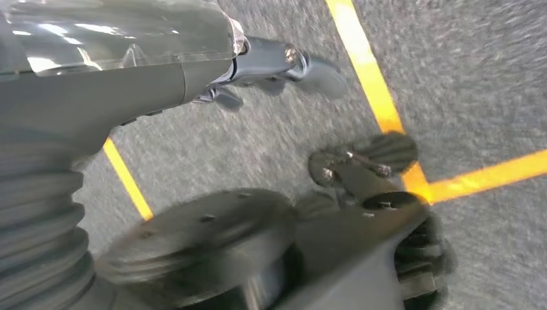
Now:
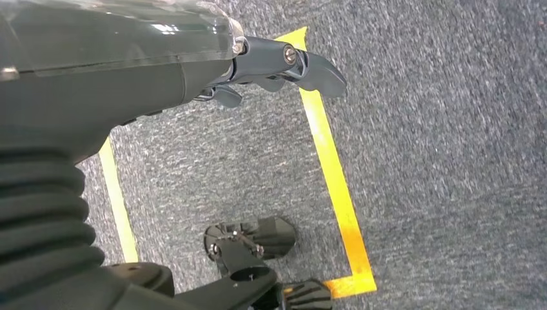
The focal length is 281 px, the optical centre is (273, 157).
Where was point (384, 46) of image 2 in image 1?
out of view
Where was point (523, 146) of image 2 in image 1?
out of view
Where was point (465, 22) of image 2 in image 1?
out of view
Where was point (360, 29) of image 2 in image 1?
out of view
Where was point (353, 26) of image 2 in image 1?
out of view
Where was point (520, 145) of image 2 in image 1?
out of view
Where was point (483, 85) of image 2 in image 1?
out of view
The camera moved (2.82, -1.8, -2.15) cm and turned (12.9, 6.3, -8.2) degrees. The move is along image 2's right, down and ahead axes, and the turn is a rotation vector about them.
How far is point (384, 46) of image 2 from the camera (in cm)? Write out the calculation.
Same point in image 1: out of view, so can't triangulate
Depth by eye ≈ 58.0 cm
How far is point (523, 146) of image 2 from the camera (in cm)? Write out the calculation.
Same point in image 1: out of view, so can't triangulate
Depth by eye ≈ 53.8 cm
